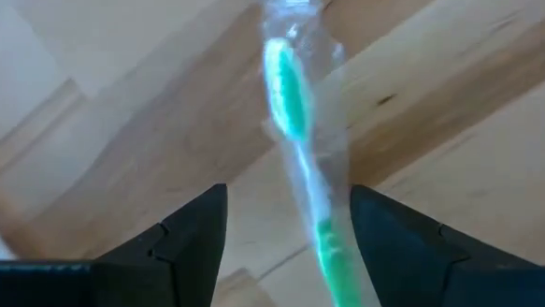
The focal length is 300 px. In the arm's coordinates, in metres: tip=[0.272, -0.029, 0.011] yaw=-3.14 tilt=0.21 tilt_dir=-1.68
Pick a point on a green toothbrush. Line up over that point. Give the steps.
Green toothbrush: pixel (286, 98)
Where the gripper would land: (284, 196)
Gap right in the picture ~ 0.000 m
Gap up in the picture ~ 0.036 m
Picture right, in the arm's axes = (cos(yaw), sin(yaw)) = (cos(-3.14), sin(-3.14)) = (-1.000, -0.002)
Picture up, in the arm's axes = (-sin(yaw), cos(yaw)) = (0.002, -1.000)
Move = gap right * picture right + gap up * picture up = 0.000 * (-1.000, -0.002) + 0.036 * (0.002, -1.000) = (0.000, -0.036) m
New position = tip + move = (0.272, -0.029) + (0.000, -0.036) = (0.272, -0.065) m
Distance to move = sqrt(0.000**2 + (-0.036)**2) = 0.036 m
Lined up already (within 0.02 m)? 0.036 >= 0.02, so no
